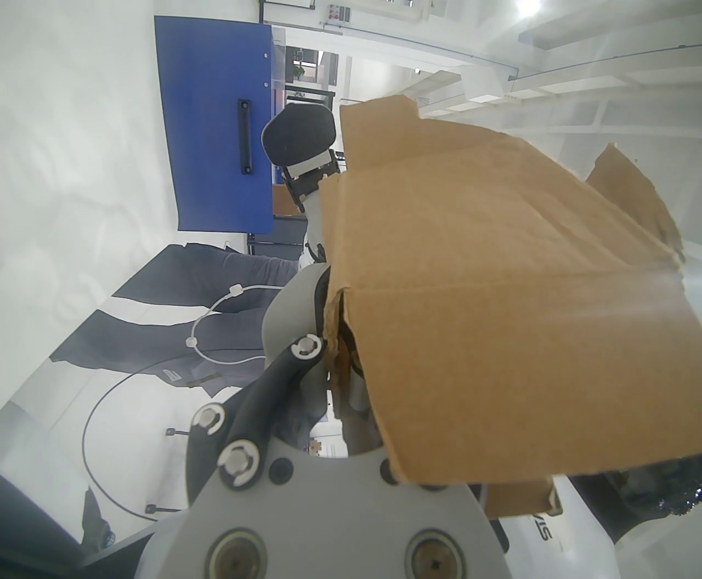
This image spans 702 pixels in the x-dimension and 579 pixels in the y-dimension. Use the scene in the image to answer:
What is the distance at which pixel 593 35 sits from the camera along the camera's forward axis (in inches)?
150.89

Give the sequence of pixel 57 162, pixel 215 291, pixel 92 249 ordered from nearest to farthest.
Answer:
pixel 57 162 < pixel 92 249 < pixel 215 291

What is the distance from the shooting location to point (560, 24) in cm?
389.3

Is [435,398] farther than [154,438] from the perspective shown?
No

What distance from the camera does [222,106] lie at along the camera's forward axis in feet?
1.600

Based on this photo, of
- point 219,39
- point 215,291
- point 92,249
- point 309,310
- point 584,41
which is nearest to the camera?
point 309,310

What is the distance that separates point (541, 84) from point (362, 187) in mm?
6775

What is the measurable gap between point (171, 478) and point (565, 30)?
316.82 inches

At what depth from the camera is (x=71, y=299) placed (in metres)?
0.252

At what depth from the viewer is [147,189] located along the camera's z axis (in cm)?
39.9

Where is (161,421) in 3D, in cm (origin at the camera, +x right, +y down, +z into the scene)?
(-124.7, 91.7, 175.7)

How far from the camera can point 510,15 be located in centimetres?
425.3

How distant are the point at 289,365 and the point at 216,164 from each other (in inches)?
22.88

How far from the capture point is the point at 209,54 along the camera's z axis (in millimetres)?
449

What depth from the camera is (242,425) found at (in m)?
0.066

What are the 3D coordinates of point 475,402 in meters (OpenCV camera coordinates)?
(0.034, 0.028, 0.065)

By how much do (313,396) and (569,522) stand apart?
0.412 metres

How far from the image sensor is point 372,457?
6.1 centimetres

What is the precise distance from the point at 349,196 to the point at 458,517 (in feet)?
0.363

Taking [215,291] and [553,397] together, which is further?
[215,291]

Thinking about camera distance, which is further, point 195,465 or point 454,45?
point 454,45

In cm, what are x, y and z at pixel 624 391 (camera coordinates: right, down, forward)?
(7.8, 2.8, 6.6)

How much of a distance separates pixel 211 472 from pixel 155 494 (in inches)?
90.39
